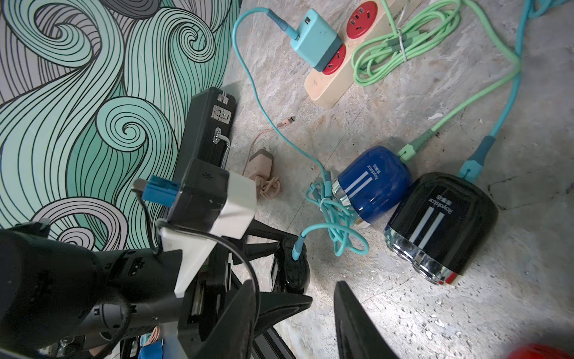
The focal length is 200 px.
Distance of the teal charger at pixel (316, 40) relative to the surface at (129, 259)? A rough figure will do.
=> 26cm.
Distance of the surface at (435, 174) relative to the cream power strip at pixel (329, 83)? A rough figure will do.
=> 15cm.
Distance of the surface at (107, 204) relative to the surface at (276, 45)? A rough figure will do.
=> 57cm.
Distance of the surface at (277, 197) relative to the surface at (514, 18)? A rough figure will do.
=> 30cm.
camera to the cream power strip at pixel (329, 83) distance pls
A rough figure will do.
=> 25cm.
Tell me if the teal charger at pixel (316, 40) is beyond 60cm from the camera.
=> No.
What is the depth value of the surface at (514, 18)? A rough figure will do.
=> 15cm.
